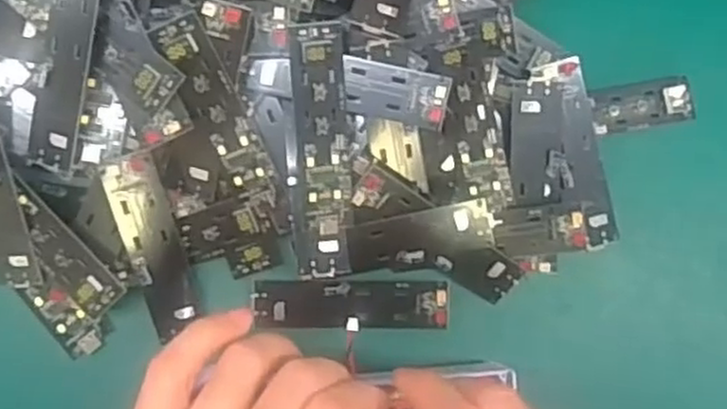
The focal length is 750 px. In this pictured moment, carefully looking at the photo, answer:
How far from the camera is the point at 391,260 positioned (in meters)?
0.35

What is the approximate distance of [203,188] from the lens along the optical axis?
33.7 cm

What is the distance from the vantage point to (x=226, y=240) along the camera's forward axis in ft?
1.14

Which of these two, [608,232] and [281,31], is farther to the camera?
[608,232]

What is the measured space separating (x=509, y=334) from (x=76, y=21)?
0.24 meters

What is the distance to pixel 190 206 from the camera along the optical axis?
347 mm

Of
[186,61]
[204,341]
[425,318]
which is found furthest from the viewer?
[425,318]

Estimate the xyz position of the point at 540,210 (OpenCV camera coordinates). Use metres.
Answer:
(0.082, 0.002, 0.357)

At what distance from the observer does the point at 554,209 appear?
1.170 ft

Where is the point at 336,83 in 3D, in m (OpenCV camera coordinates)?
(-0.012, -0.053, 0.325)

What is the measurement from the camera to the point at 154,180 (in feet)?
1.08

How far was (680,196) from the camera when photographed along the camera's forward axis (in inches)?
15.10

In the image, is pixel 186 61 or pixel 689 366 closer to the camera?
pixel 186 61

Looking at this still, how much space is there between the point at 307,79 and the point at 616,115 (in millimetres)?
158

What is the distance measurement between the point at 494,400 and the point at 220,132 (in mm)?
155

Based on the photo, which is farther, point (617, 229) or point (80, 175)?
point (617, 229)

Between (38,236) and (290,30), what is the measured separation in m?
0.14

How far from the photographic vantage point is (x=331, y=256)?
1.124 feet

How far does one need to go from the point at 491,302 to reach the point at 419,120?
3.86 inches

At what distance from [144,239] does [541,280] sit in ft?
0.61

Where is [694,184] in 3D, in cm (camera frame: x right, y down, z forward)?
(16.4, -1.1, 38.4)

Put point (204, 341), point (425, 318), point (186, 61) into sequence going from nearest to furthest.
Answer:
point (204, 341)
point (186, 61)
point (425, 318)

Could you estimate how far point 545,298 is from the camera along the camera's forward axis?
1.209 feet
